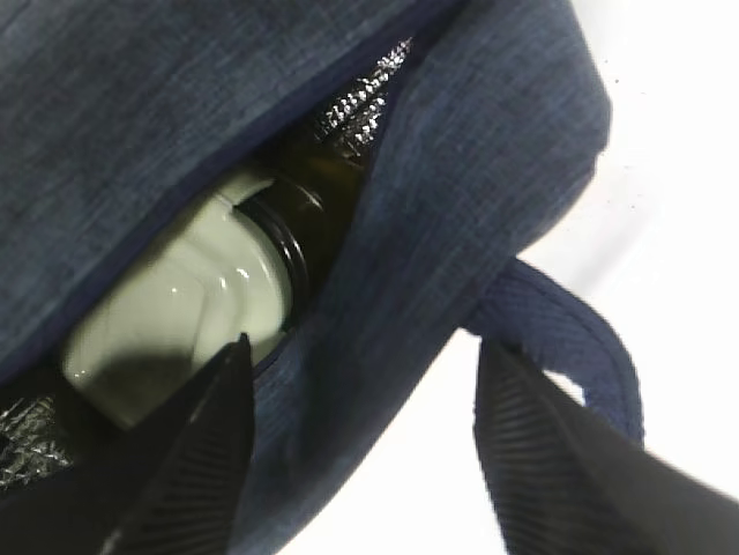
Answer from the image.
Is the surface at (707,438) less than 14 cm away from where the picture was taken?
No.
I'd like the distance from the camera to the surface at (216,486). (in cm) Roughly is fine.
About 9 cm.
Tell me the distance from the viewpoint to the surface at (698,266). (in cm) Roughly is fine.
About 30 cm.
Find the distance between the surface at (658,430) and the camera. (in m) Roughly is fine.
About 0.31 m.
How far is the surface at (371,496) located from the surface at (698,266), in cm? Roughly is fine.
About 22 cm.
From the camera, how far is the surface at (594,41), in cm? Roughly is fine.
About 29 cm.
